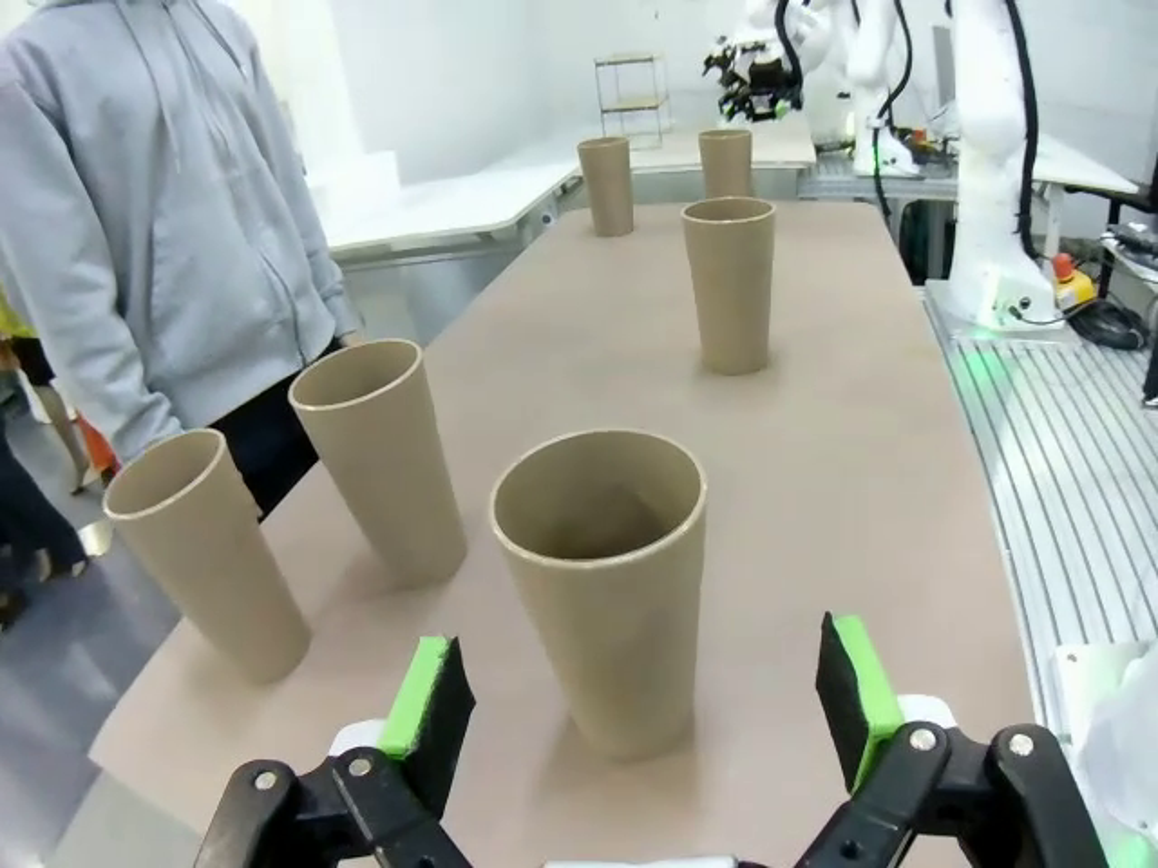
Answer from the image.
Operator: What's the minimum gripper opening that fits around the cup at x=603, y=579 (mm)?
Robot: 75 mm or so.
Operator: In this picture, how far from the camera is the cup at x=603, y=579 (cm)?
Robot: About 22.9 cm from the camera.
